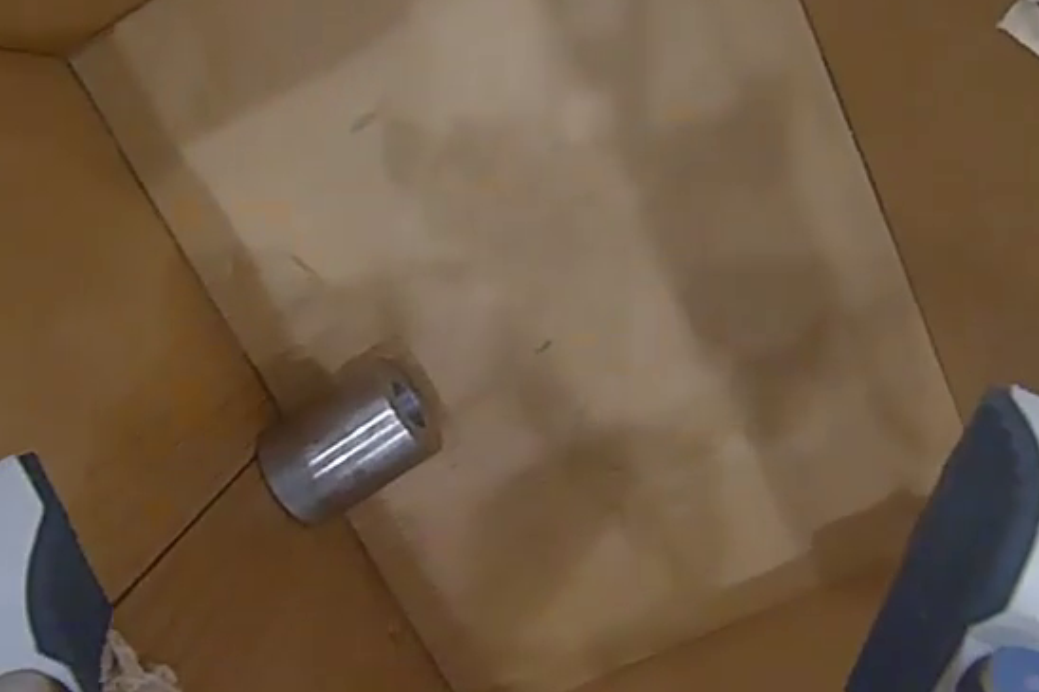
please estimate depth for the small metal cylinder -> 30.1 centimetres.
How far does the small metal cylinder extend at its longest? -> 6.4 centimetres.
Let's figure out how wide the small metal cylinder is. -> 3.6 centimetres.
